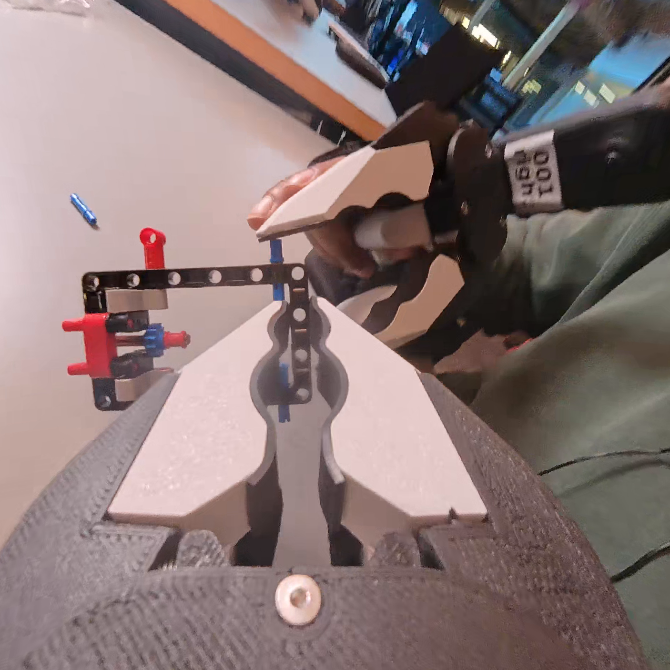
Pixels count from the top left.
Question: Which is further off, the spot at pixel 567,343 or the spot at pixel 660,197?
Answer: spot at pixel 567,343

Question: Which is further off, the spot at pixel 353,72 or the spot at pixel 659,426?
Answer: spot at pixel 353,72

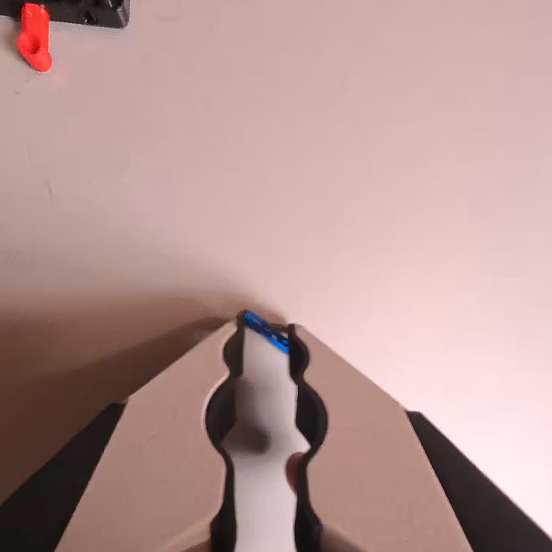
Question: Which is further off, the spot at pixel 21,23 or the spot at pixel 194,456?
Answer: spot at pixel 21,23

